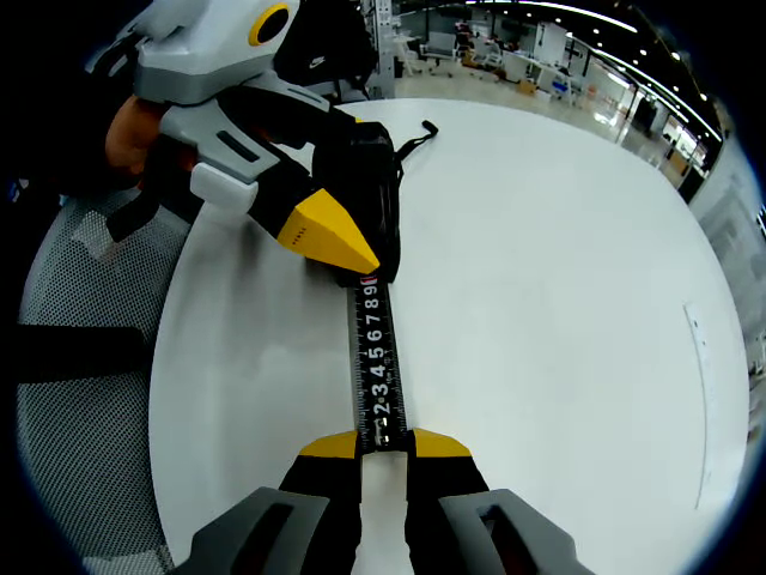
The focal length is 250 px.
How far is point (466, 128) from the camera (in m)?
0.26
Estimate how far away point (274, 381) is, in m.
0.14
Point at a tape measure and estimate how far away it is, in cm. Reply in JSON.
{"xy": [381, 419], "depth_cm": 11.1}
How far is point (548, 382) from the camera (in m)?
0.13
